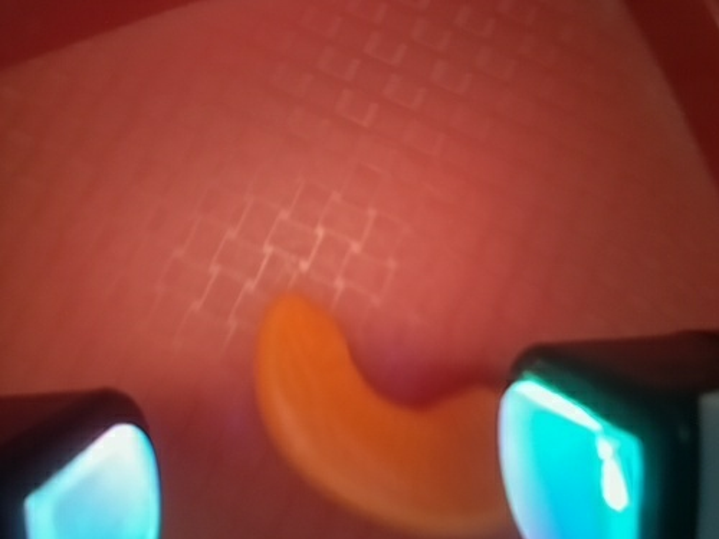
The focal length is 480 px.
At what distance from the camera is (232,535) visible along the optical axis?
93 mm

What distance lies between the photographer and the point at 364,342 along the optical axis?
101 millimetres

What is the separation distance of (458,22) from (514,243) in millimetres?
56

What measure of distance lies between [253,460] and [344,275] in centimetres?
4.2

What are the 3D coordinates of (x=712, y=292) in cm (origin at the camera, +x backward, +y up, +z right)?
(-11.2, -0.6, 8.4)

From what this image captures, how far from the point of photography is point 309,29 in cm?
10.9

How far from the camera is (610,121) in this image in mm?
114

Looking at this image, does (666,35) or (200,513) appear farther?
(666,35)

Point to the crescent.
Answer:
[365, 436]

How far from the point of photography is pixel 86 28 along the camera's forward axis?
0.102 m

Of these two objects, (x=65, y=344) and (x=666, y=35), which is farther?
(x=666, y=35)

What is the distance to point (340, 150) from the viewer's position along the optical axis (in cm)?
10.6

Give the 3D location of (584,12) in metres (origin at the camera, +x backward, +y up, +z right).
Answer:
(-0.118, 0.066, 0.058)

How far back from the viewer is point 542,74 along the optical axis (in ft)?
0.374

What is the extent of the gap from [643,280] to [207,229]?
0.325ft

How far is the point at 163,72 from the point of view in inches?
4.08

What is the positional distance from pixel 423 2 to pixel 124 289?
0.318ft
